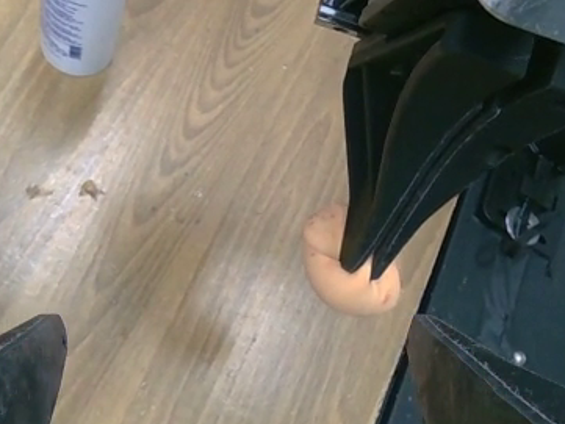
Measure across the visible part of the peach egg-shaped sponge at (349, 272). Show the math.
Actual size ≈ 4.8 cm
Endpoints: (307, 223), (383, 311)
Size in the image = √((383 − 307)² + (311 − 223)²) = 116 px
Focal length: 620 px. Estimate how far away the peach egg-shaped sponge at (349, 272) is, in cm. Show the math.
Depth = focal length × actual size / size in the image = 620 × 4.8 / 116 = 25.7 cm
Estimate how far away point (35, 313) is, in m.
0.324
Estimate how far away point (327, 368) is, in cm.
37.5
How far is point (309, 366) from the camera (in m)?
0.371
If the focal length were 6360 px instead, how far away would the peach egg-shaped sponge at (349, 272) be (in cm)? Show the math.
Depth = focal length × actual size / size in the image = 6360 × 4.8 / 116 = 263.2 cm
